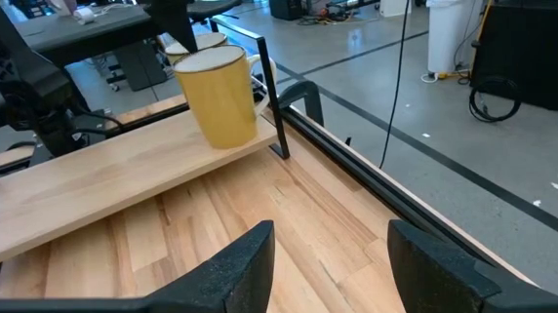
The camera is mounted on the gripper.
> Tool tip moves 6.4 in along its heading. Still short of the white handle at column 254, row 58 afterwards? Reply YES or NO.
YES.
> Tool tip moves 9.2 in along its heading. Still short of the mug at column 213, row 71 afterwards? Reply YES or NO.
YES.
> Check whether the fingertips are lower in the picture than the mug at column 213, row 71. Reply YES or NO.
YES.
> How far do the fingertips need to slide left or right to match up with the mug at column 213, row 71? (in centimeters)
Something like 12.1 cm to the left.
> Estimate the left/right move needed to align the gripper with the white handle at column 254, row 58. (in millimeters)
From here, 78 mm to the left.
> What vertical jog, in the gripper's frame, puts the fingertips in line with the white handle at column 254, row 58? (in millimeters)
Shift 55 mm up.
